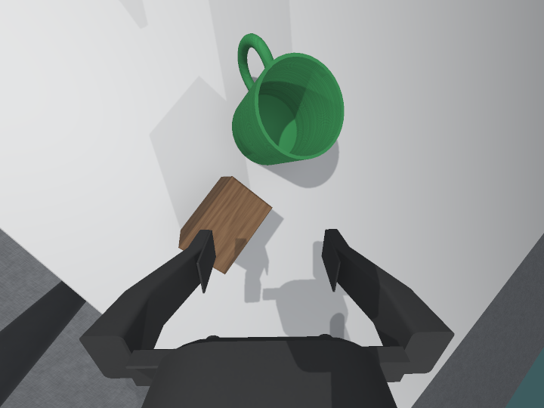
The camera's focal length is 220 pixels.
What's the spatial distance between the block at column 227, row 220 and the surface at column 155, row 202? A rough figure will do. Write numbers in words.
Answer: Four inches.
From the mug at column 286, row 107, how far is the surface at column 44, row 208? A rough figure will do. Write numbers in words.
Answer: Eleven inches.
Give the depth of the surface at column 253, row 13 relative to the camera. A rough figure will do. Write numbers in words.
Answer: Ten inches.
Tell me how far into the scene the surface at column 102, row 378 sits, measured from the camera. A rough figure will do. Write numbers in words.
Answer: Forty-three inches.
